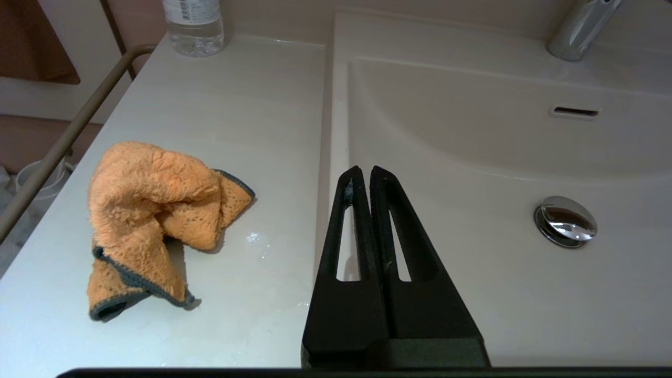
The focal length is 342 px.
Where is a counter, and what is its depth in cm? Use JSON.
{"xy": [237, 106], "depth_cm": 39.3}
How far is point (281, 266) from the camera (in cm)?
28.0
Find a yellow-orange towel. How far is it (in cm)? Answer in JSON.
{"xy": [158, 210], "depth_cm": 25.7}
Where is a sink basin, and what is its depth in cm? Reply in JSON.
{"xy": [472, 147], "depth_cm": 43.8}
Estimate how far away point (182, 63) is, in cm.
42.9
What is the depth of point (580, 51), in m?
0.42
